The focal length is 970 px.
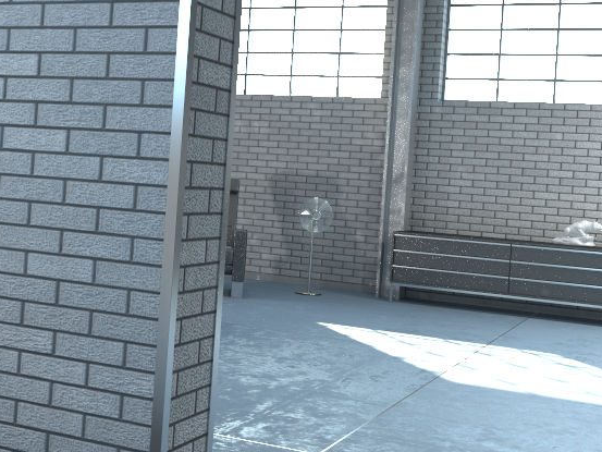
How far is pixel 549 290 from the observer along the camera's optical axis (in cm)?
886

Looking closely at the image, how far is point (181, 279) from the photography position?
263cm

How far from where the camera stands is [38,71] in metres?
2.74

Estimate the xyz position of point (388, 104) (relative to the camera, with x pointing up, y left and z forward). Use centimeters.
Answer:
(126, -89, 993)

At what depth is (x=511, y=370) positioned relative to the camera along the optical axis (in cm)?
627

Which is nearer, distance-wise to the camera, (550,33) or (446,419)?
(446,419)

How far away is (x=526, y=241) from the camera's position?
30.3 ft

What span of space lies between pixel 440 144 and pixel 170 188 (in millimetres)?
7404

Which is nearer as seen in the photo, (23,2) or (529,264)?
(23,2)

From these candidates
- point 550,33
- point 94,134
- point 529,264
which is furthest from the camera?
point 550,33

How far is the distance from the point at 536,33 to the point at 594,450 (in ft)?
19.5

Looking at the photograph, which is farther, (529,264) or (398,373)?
(529,264)

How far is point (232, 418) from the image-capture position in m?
4.52

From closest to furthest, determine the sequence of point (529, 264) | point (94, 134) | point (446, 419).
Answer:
1. point (94, 134)
2. point (446, 419)
3. point (529, 264)

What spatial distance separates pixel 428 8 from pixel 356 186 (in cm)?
196

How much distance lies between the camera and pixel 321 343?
6.76 meters

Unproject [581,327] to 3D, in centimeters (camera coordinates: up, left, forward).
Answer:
(-88, -244, 860)

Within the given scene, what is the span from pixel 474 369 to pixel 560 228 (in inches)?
138

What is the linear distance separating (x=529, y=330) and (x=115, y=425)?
6012 millimetres

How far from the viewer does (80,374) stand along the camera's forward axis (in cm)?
270

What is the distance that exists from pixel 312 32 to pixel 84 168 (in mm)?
8028

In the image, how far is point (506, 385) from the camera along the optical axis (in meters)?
5.80

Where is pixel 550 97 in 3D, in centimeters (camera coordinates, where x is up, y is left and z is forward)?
(126, -244, 952)
